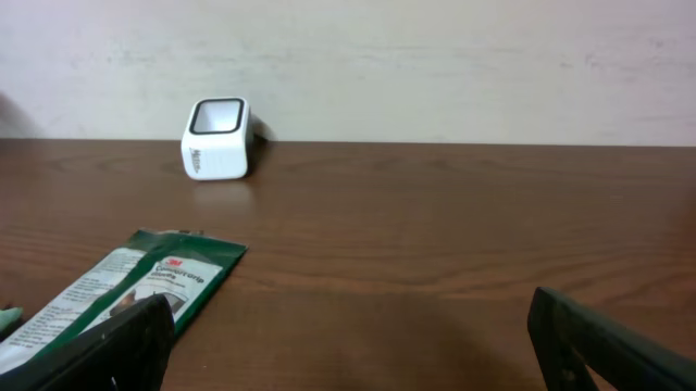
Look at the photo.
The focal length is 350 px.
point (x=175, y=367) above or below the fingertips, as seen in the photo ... Below
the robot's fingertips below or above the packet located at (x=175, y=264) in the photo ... Below
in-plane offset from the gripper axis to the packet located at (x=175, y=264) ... Left by 0.16 metres, then down by 0.13 metres
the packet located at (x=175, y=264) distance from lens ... 0.33 metres
